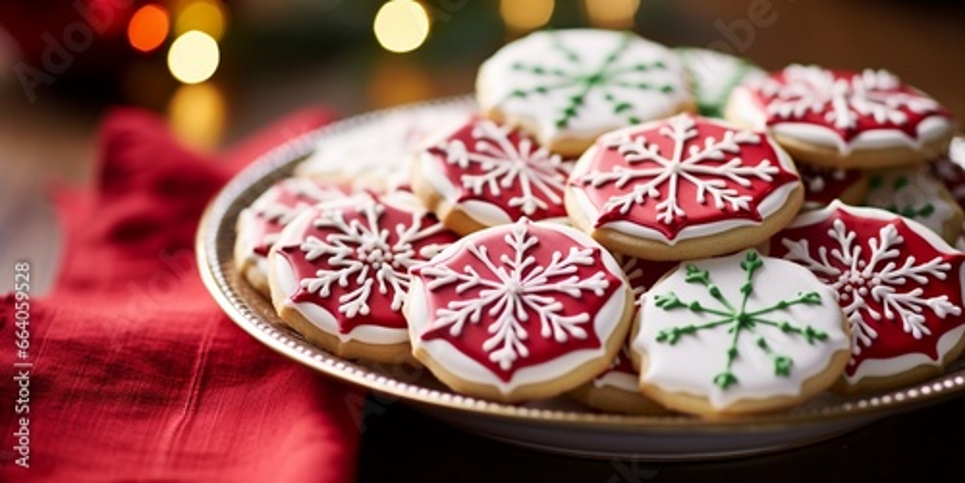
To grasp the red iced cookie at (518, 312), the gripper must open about 68 millimeters.
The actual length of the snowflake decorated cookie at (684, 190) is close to 76 millimeters.
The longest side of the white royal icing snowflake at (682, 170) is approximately 63 millimeters.
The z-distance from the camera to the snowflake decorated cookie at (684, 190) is 616 millimeters.
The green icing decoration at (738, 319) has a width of 53 millimeters.
